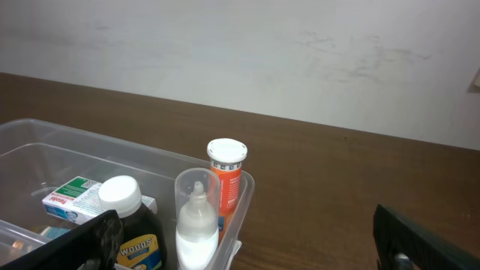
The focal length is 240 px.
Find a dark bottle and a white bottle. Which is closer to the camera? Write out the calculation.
Dark bottle: at (142, 253), depth ≈ 21.2 cm
White bottle: at (197, 181), depth ≈ 16.6 cm
Depths: 16.6 < 21.2
Closer to the camera: white bottle
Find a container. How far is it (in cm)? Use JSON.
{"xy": [52, 153], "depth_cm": 33.6}
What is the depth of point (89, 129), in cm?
50.4
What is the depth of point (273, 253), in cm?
28.1
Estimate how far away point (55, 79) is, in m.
0.743
